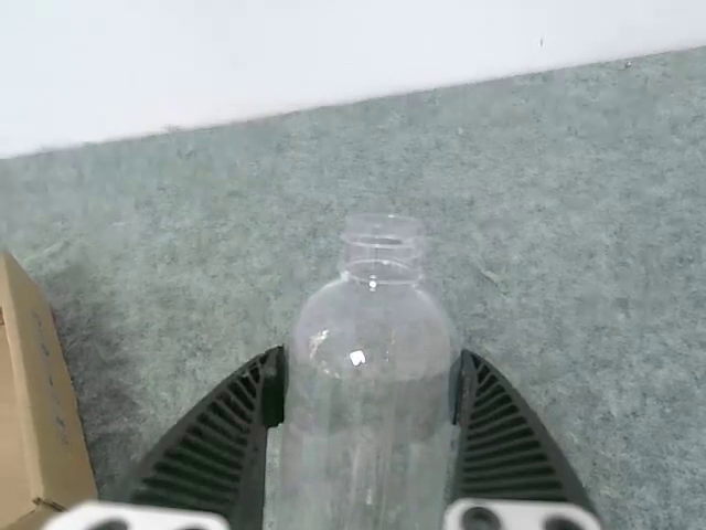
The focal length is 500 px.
The distance between the lens and the spot at column 549, row 38 is 15.1 in.
The distance between the lens and the spot at column 558, row 286 is 10.3 in.
The distance between the lens and the spot at column 514, row 336 is 9.8 in.
The distance between the lens and the spot at column 209, row 207 is 12.5 in.
The distance between the lens and the spot at column 268, row 244 is 11.6 in.
The distance between the lens and the spot at column 98, row 335 is 10.7 in.
The spot at column 514, row 336 and the spot at column 435, row 394 are 5.2 in apart.
